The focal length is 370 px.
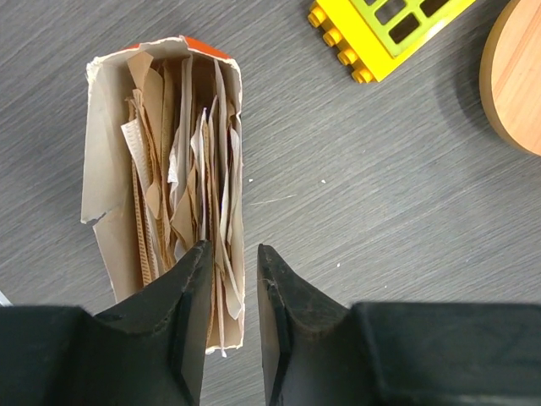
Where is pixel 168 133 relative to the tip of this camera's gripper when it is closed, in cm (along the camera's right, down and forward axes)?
(-2.7, -4.8, 0.3)

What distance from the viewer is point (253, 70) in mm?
260

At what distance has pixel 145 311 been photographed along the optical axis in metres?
0.07

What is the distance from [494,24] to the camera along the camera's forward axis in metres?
0.26

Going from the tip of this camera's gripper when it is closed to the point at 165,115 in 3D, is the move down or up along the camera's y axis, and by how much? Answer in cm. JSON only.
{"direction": "up", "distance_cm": 5.6}

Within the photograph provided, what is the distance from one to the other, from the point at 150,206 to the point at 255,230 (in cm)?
15.7

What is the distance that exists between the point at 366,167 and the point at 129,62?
0.650ft

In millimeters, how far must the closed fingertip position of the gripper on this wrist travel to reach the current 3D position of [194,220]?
19

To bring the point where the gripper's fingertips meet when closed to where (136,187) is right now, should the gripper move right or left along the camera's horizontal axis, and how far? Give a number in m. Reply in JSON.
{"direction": "left", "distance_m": 0.042}

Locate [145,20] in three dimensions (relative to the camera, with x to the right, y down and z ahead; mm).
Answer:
(-87, -127, 247)

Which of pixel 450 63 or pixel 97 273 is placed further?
pixel 97 273

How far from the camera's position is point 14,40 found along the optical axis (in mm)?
245

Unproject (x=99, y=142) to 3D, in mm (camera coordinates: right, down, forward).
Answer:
(-67, -24, 138)

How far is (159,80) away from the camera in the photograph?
0.480 ft

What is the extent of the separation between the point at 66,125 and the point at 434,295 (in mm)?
330

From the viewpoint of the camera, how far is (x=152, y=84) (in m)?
0.14

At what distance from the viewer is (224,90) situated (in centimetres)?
14.7

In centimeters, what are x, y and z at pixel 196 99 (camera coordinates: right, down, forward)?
(-3.2, -4.4, 15.3)

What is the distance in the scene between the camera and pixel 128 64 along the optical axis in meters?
0.14

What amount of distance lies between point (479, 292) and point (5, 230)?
0.41m

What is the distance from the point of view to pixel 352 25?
226mm

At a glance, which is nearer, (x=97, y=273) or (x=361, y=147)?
(x=361, y=147)

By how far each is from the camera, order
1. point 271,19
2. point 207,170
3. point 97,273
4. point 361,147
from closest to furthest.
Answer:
1. point 207,170
2. point 271,19
3. point 361,147
4. point 97,273

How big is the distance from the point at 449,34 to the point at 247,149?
159 mm

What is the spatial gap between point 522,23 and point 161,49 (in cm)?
21.8

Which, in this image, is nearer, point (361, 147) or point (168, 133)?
point (168, 133)

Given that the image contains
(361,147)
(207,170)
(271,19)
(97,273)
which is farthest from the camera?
(97,273)
